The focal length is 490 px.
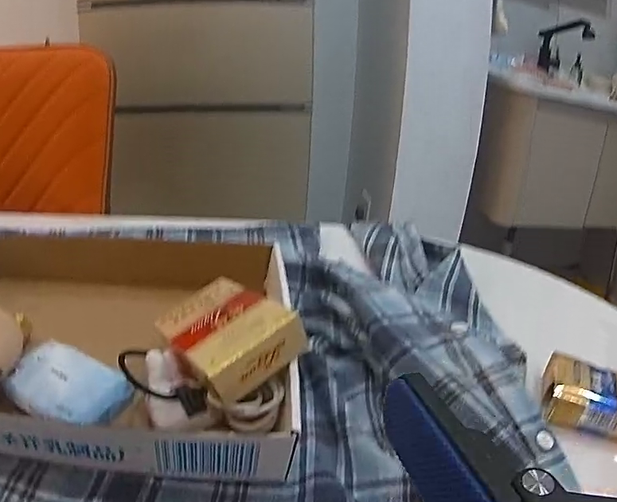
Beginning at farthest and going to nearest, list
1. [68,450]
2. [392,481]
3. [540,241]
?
[540,241]
[392,481]
[68,450]

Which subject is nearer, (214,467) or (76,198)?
(214,467)

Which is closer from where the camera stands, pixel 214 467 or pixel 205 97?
pixel 214 467

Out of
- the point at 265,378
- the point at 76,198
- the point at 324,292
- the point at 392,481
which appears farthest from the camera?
the point at 76,198

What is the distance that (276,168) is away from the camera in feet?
3.71

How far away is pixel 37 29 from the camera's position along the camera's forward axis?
50.75 inches

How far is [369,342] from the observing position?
11.96 inches

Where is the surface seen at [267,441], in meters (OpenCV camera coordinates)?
(-0.016, 0.086, 0.211)

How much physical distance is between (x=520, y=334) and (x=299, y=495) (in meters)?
0.23

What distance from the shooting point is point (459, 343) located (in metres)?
0.31

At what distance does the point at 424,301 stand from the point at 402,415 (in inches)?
10.40

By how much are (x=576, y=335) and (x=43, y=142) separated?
1.930ft

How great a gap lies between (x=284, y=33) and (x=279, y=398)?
923 mm

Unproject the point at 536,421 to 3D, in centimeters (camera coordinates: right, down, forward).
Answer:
(14.6, 10.1, 26.5)

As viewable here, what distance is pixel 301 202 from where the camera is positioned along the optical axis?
1.19m

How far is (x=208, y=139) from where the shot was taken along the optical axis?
3.511 ft

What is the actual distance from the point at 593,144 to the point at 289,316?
4.738ft

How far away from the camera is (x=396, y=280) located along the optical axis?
1.346 ft

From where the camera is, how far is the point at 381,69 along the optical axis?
52.00 inches

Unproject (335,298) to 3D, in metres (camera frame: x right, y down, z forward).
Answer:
(0.020, 0.033, 0.345)

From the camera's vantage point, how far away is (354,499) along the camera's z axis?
220mm

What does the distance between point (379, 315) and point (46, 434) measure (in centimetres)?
20.7
